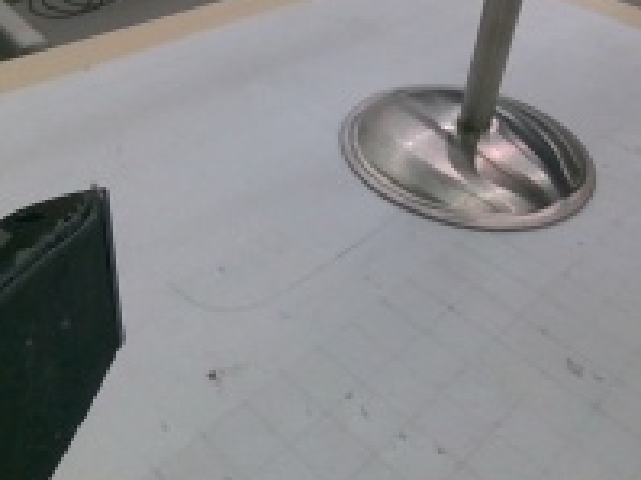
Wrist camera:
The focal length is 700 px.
Work out how far point (504, 153) is from the camera's viewpoint. Answer: 40.3 cm
What is the true 3D distance from point (256, 156) to point (552, 37)? Answer: 29.9 cm
Please give distance of point (153, 397) from point (53, 349). Answer: 19.4 cm
